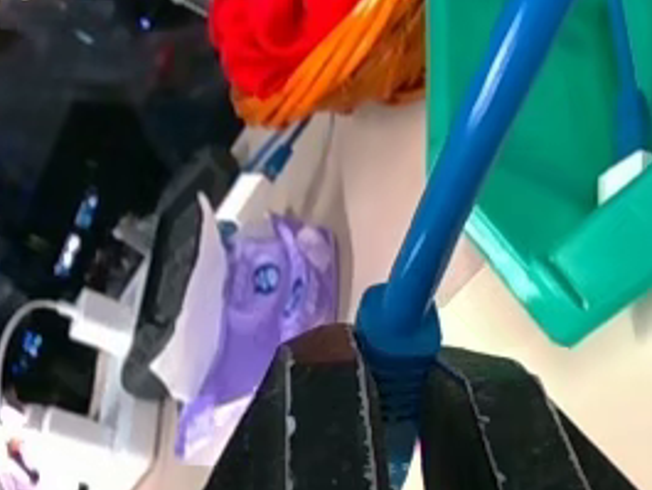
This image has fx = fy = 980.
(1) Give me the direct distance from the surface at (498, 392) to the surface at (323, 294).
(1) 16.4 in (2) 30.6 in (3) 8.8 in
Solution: 1
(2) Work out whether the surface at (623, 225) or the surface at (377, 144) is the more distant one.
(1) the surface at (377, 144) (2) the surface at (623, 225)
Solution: 1
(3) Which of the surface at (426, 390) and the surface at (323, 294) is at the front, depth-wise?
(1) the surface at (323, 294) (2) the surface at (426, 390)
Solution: 2
